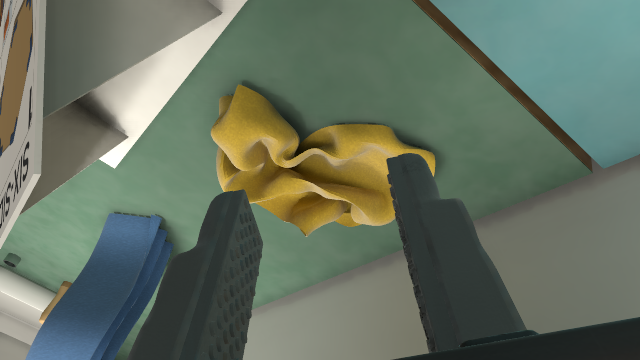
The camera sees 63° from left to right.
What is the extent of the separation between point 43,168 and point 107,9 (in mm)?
253

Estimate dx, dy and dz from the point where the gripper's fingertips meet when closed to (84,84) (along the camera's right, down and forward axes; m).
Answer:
(-0.162, -0.072, 0.204)

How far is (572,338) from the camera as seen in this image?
0.060 meters

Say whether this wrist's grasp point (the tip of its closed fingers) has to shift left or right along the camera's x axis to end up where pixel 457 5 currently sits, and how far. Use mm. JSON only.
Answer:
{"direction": "right", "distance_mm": 107}

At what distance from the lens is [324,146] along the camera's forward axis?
0.548m

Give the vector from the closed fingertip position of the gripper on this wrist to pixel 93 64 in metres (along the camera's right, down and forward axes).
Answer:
(-0.161, -0.088, 0.214)

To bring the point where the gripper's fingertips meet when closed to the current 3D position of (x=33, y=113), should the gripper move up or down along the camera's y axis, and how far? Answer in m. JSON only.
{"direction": "up", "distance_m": 0.039}

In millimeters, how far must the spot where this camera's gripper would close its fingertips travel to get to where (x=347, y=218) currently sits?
500

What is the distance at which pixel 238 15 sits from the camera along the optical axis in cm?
46.6

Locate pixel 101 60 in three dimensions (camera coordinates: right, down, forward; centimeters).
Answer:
(-15.6, -8.6, 37.1)

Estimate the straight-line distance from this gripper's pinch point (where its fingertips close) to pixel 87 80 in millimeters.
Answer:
272

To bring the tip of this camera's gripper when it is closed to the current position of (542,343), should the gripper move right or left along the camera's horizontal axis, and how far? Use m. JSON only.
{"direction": "right", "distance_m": 0.025}

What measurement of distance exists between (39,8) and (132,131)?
0.377 m

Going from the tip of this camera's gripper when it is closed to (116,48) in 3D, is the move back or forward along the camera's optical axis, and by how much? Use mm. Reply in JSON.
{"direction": "forward", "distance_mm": 230}

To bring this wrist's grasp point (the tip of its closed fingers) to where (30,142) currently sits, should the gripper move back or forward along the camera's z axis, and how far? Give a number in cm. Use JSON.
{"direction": "forward", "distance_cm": 9.6}

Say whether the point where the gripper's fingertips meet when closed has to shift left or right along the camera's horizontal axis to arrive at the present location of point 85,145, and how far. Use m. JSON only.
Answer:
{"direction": "left", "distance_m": 0.274}

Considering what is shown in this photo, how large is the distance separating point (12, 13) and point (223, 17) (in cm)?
16.9

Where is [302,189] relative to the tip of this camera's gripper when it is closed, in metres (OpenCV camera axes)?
(-0.020, 0.004, 0.414)

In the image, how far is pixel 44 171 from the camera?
22.26 inches

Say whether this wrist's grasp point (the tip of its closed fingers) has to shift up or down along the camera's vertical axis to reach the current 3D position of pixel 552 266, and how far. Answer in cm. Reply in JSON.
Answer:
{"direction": "down", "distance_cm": 7.5}
